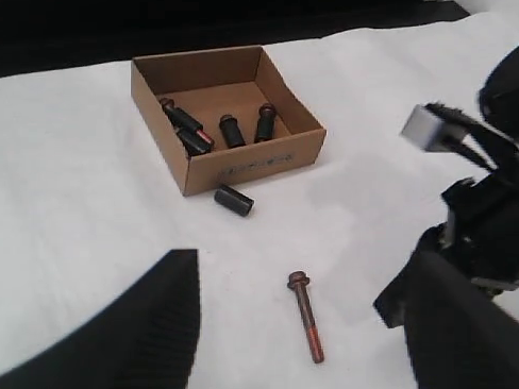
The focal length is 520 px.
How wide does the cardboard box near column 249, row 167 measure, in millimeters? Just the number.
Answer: 155
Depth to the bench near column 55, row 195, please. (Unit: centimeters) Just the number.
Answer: 45
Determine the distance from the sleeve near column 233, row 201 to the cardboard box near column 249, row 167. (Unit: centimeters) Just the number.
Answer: 4
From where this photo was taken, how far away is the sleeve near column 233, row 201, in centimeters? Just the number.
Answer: 48
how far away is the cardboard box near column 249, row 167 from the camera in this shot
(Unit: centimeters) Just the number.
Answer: 50
